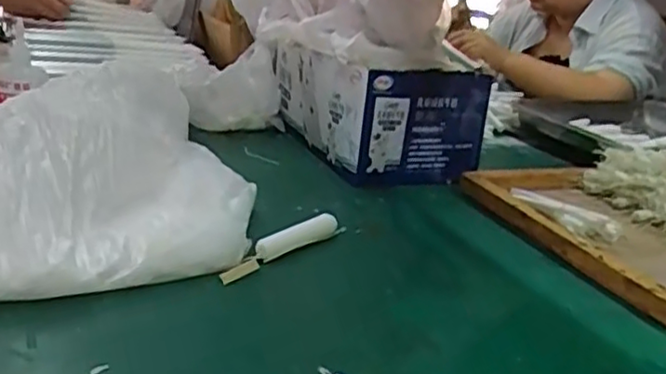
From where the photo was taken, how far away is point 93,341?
1.344 feet

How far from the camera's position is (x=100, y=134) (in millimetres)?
516

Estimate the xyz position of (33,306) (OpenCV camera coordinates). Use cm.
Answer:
(-19.5, 7.8, 43.6)

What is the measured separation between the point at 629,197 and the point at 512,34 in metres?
0.99

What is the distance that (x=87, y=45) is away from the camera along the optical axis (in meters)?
1.02

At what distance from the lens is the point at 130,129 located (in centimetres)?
57.1

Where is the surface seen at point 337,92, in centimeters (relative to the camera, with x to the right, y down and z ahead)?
(0.5, -10.7, 75.7)

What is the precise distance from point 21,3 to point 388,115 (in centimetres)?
67.4

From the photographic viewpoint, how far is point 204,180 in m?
0.57

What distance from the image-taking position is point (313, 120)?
83.2 cm

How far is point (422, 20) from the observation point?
2.479ft

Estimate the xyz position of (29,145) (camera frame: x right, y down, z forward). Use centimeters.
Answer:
(-22.0, -3.0, 48.5)

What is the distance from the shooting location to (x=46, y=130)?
19.22 inches

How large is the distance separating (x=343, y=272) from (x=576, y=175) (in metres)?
0.39

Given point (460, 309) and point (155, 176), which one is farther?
point (155, 176)

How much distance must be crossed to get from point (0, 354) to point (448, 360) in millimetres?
277

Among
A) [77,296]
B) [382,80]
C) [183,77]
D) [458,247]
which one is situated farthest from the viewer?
[183,77]

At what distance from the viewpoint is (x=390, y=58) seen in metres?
0.75

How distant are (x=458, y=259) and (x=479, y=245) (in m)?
0.05

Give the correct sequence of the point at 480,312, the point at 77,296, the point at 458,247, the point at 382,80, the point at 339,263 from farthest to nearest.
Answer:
the point at 382,80, the point at 458,247, the point at 339,263, the point at 480,312, the point at 77,296

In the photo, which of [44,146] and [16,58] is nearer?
[44,146]

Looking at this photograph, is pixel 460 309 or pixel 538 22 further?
pixel 538 22

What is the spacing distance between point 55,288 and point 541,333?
0.34 metres
